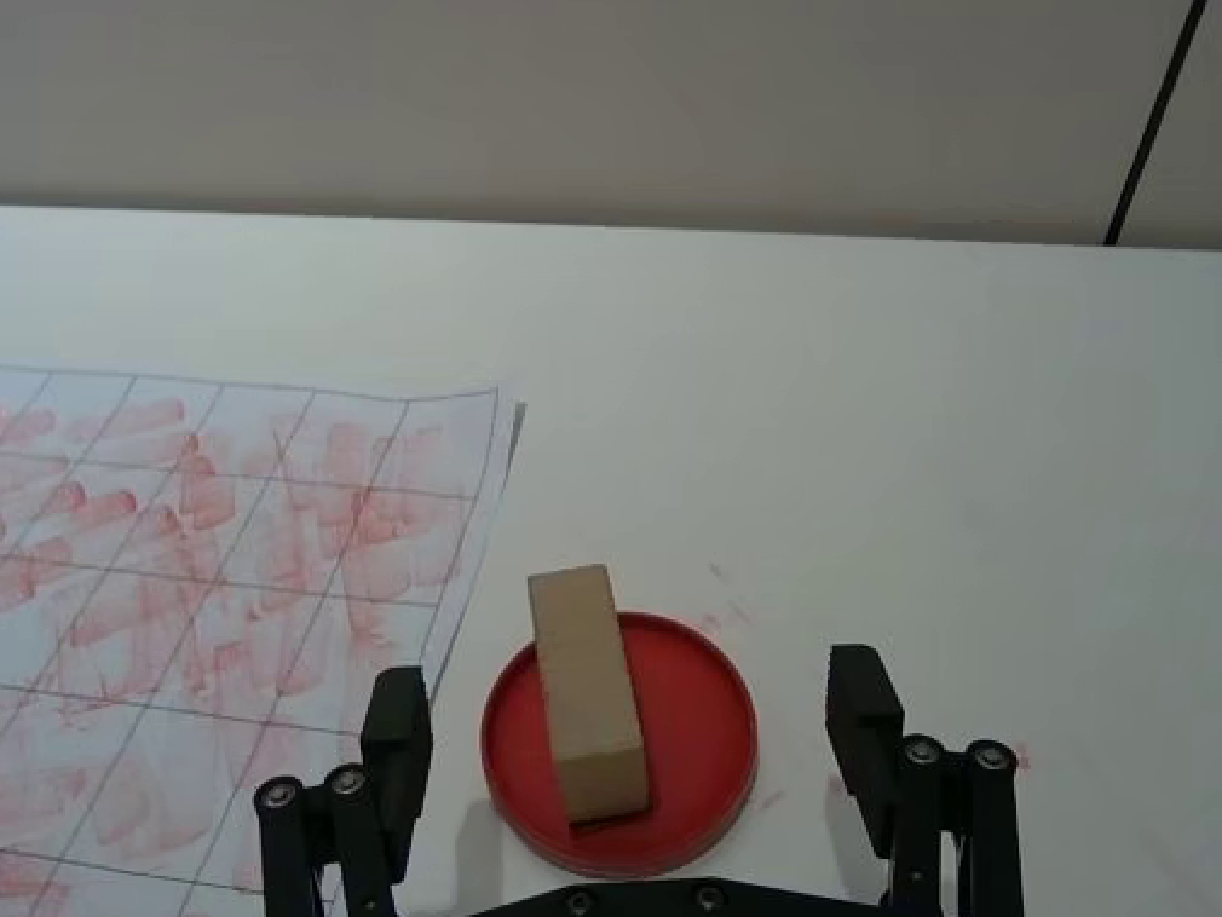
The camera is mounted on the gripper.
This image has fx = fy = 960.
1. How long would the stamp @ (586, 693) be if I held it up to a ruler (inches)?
2 inches
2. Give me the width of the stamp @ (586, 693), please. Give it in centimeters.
2 centimeters
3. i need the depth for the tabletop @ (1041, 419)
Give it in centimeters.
29 centimeters
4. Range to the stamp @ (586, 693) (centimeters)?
20 centimeters
